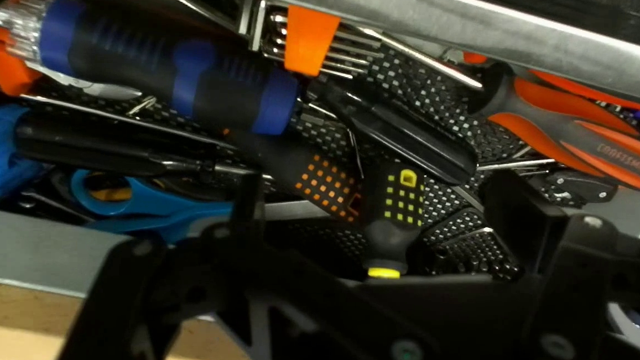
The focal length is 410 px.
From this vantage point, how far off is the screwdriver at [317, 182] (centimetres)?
about 24.8 centimetres
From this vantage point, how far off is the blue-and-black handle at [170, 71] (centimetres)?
about 19.8 centimetres
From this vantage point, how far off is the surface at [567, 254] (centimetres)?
about 9.3 centimetres
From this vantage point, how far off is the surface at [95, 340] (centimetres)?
about 7.7 centimetres
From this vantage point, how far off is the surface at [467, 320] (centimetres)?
about 8.3 centimetres
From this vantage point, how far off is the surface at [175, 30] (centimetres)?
about 20.9 centimetres
